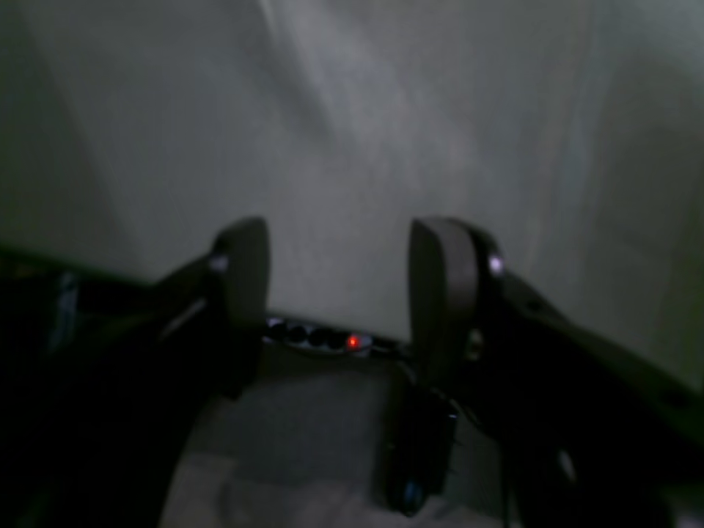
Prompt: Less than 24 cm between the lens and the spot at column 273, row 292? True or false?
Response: true

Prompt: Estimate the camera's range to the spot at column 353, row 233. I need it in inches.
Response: 7.4 in

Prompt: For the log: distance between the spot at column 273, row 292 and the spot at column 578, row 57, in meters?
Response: 0.185 m

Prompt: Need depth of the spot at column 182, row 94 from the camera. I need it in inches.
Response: 7.0 in

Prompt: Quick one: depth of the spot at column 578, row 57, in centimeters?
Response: 19.5 cm

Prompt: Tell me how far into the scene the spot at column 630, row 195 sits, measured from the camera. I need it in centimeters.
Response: 19.8 cm

